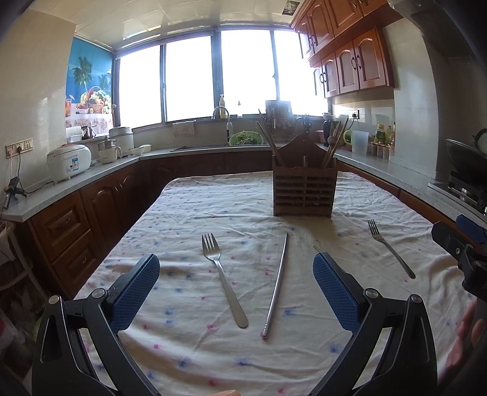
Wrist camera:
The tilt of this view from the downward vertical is 68 deg.
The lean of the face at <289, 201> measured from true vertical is 1 deg.
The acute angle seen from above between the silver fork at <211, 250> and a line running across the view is 66 deg.
